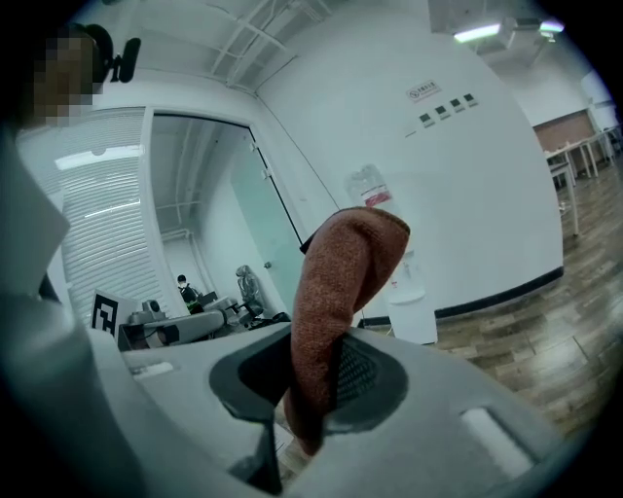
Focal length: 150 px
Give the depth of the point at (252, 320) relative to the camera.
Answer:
2.17 meters.
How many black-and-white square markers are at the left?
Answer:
One
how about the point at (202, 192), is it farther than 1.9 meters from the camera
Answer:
Yes.
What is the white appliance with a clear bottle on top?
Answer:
A water dispenser
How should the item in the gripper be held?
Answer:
Pinch it firmly between the jaws so the soft fabric doesn't slip out.
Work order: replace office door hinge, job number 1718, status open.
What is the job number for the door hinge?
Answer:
1718
